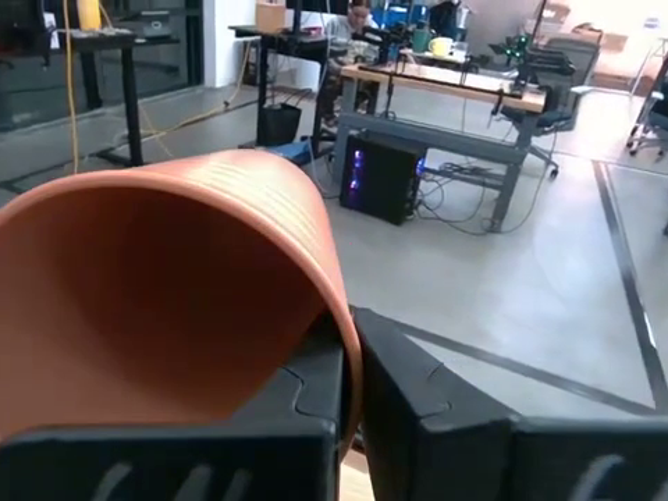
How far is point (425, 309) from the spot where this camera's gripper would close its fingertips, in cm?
226.1

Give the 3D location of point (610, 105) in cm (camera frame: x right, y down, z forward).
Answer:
(286.6, -151.4, 485.0)

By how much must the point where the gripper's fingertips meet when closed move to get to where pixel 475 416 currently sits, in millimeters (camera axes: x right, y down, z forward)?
(14, 3, -50)

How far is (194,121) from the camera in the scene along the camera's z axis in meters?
4.586

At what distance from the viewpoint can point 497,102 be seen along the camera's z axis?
9.367 ft

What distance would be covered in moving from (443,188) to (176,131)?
8.316ft

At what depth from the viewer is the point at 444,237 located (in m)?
3.035

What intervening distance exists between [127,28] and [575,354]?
333.0cm

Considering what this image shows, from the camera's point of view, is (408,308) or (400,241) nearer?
(408,308)

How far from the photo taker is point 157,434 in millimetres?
34

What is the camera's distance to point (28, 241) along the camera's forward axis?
0.102 m

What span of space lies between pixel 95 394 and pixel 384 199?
3111mm

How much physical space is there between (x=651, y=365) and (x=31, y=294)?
258.3 centimetres

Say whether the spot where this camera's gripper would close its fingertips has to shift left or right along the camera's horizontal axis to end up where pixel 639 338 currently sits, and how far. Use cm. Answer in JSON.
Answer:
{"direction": "right", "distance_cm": 149.0}

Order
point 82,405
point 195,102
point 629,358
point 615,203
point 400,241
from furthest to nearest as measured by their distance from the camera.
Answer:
1. point 195,102
2. point 615,203
3. point 400,241
4. point 629,358
5. point 82,405

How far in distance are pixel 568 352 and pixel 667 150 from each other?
3907 millimetres

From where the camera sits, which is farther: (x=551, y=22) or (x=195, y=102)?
(x=195, y=102)

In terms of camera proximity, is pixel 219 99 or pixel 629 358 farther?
pixel 219 99

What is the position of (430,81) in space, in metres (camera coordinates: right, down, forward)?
(0.610, -1.073, 2.914)

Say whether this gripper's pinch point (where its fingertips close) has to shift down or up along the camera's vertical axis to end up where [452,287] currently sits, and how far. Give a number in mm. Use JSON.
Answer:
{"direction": "down", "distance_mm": 183}

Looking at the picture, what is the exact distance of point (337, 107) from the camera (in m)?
3.748

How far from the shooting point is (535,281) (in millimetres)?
2660

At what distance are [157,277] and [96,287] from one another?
0.028m

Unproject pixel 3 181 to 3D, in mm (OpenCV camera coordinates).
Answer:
(-2317, -483, 3030)

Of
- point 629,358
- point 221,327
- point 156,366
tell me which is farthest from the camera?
point 629,358

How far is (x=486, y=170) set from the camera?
145.53 inches

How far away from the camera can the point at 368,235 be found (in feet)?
9.648
